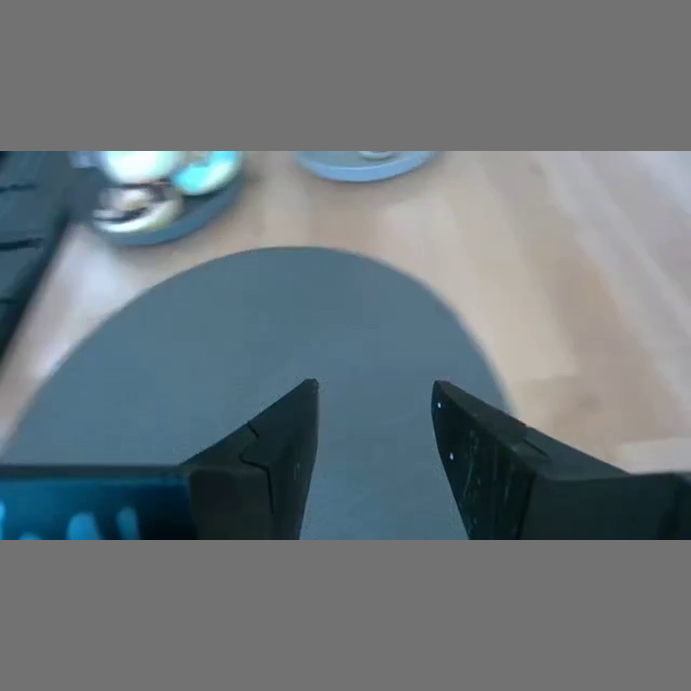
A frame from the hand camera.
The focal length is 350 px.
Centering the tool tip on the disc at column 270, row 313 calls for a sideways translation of 7 cm to the left.
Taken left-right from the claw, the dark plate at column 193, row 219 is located 17 cm to the left.
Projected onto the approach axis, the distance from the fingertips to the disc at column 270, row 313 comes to 19 cm.
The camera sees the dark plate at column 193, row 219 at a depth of 35 cm.
